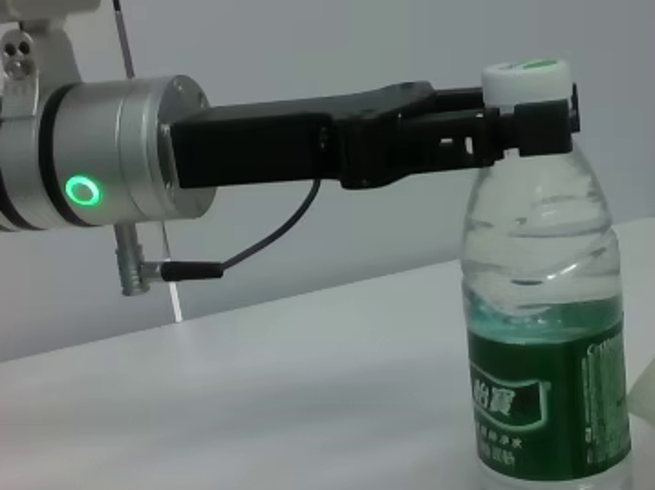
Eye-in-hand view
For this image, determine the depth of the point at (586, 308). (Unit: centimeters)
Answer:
39.1
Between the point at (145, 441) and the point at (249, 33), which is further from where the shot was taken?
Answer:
point at (249, 33)
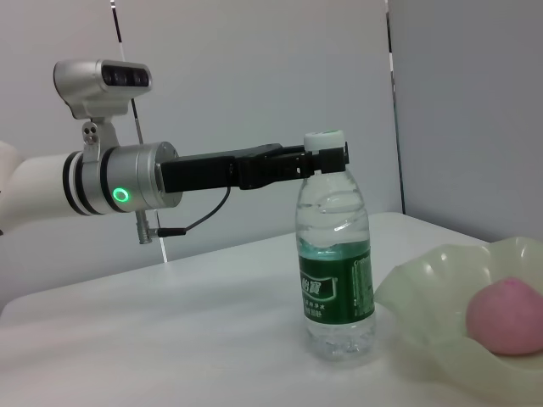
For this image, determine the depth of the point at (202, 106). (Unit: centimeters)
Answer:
74.7
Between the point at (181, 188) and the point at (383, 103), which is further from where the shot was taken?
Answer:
point at (383, 103)
